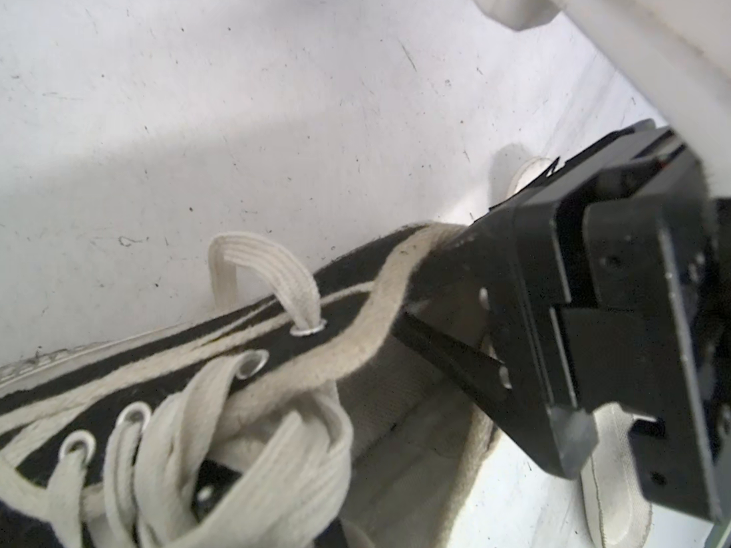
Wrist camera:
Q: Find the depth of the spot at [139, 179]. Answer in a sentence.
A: It's roughly 148 mm from the lens.
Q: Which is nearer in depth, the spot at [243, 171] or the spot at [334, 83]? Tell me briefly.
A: The spot at [243, 171], I think.
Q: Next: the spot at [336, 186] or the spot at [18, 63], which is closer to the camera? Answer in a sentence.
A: The nearer one is the spot at [18, 63].
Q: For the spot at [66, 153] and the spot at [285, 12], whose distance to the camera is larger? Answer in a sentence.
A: It would be the spot at [285, 12].
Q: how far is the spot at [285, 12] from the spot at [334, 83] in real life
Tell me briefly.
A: roughly 35 mm
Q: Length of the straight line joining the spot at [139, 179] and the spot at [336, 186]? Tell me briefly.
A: Around 85 mm.
